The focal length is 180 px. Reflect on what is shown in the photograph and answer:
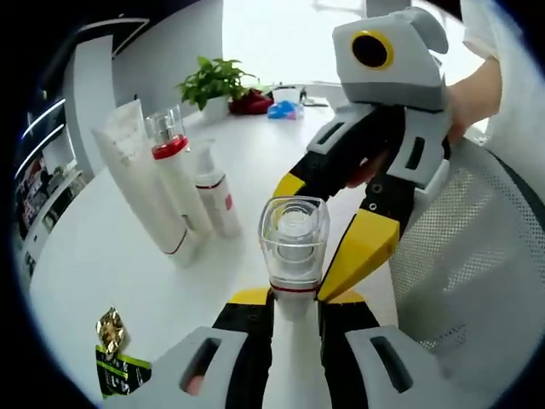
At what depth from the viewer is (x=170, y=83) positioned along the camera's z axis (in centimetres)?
159.7

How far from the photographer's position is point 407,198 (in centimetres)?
6.9

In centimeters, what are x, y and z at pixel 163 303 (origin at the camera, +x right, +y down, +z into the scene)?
(-14.2, 10.5, 14.5)

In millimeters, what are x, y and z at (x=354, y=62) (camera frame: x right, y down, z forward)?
(42, -95, 82)

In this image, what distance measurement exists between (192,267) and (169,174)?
0.111 metres

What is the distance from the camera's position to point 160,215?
0.140 m

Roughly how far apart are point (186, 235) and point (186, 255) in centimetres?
2.3

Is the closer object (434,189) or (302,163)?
(434,189)

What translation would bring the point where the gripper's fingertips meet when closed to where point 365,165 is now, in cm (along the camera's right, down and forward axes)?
(6.2, -8.5, 0.5)

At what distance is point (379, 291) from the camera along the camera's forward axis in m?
0.158

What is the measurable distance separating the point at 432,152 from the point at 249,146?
450 mm

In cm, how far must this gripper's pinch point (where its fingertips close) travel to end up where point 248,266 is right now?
8.0

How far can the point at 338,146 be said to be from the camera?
0.108m

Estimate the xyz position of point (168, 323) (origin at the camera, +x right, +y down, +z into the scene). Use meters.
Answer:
(-0.128, 0.119, 0.129)

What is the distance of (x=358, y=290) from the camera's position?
16.3 centimetres

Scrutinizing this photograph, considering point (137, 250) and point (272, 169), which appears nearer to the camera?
point (137, 250)

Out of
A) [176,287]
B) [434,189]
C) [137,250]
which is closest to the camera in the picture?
[434,189]

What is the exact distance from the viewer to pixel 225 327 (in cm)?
6.3

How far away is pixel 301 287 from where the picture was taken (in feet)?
0.271

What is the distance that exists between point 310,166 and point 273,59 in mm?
2267

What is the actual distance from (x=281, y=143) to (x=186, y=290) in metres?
0.411

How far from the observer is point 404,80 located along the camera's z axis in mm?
68

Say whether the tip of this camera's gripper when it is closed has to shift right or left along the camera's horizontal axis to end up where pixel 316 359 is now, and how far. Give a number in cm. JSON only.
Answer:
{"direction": "right", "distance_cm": 2.5}

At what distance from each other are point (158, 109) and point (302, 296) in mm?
3007

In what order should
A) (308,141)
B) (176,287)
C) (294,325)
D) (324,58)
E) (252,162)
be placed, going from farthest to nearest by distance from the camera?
(324,58)
(308,141)
(252,162)
(176,287)
(294,325)

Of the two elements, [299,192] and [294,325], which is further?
[294,325]

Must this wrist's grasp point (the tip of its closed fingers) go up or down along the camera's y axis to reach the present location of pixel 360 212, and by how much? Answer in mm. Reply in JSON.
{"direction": "up", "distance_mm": 49}
